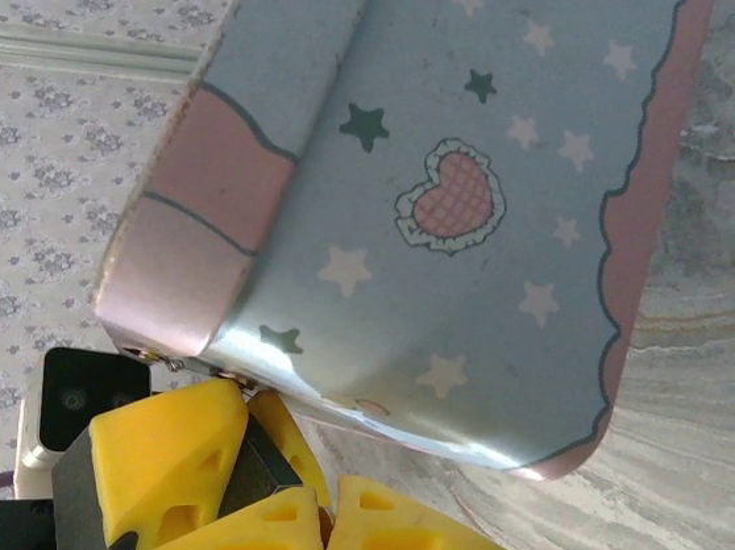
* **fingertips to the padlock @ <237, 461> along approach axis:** 25 millimeters
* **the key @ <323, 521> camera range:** 76 millimeters
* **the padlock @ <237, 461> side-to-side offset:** 19 millimeters to the left
